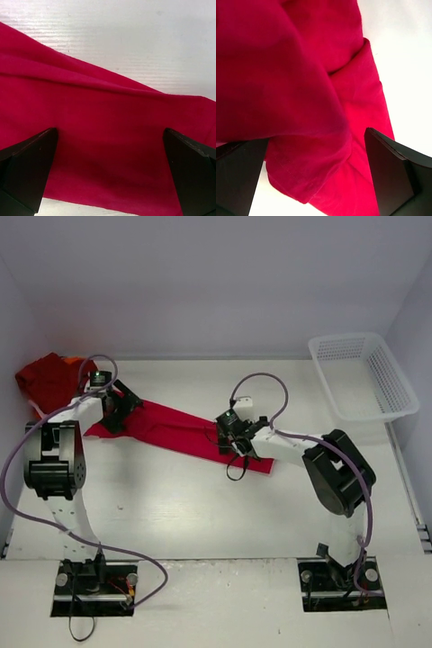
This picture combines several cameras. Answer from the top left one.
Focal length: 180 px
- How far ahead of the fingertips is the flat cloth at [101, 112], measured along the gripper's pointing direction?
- Something like 11 millimeters.
